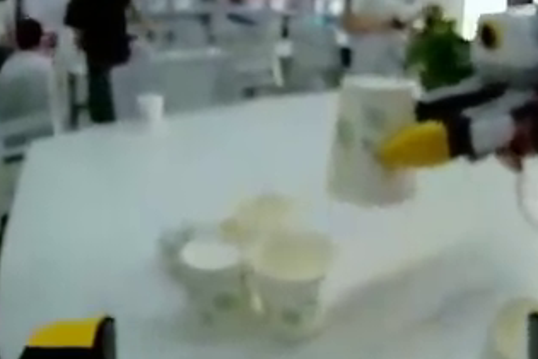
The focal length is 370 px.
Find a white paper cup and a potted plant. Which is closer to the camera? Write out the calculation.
White paper cup: pixel (287, 260), depth ≈ 29.6 cm
Potted plant: pixel (439, 60), depth ≈ 86.3 cm
Comparison: 29.6 < 86.3
Closer: white paper cup
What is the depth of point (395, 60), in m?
1.676
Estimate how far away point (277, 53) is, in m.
3.136
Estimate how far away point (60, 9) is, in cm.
262.6
